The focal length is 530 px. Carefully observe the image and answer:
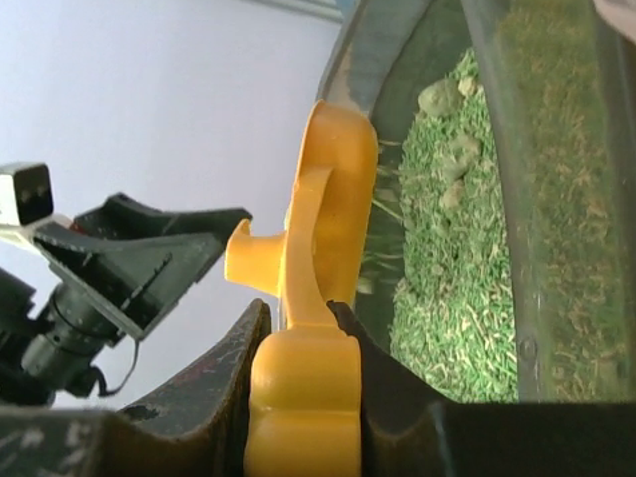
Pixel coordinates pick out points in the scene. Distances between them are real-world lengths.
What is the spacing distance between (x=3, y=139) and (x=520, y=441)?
35.77 inches

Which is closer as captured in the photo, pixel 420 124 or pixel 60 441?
pixel 60 441

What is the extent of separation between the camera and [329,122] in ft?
0.680

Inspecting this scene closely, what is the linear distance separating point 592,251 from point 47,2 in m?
0.926

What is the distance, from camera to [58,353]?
1.303 ft

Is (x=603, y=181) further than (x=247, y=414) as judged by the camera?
Yes

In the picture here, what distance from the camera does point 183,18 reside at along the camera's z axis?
875 millimetres

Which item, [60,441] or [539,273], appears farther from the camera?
[539,273]

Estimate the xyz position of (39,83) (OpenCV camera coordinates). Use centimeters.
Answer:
(-43.3, -24.1, 80.6)

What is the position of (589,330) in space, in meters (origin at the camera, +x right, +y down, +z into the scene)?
(0.076, 0.026, 0.144)

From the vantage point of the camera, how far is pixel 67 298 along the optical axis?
1.263 feet

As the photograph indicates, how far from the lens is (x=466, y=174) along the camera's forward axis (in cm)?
35.8

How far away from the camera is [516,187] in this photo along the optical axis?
16.3 centimetres

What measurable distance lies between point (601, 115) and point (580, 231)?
1.55 inches

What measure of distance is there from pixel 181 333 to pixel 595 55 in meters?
0.735

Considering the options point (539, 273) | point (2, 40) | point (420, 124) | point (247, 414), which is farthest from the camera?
point (2, 40)

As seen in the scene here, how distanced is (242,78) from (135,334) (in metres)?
0.634

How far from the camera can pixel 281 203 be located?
34.41 inches

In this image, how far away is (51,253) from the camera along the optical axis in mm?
341

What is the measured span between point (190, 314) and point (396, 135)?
20.12 inches

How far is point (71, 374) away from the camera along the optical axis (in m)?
0.412

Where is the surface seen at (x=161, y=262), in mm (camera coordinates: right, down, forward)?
(-103, 16, 345)

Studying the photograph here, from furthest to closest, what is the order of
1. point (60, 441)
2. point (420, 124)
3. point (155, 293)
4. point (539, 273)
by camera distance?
point (420, 124)
point (155, 293)
point (539, 273)
point (60, 441)
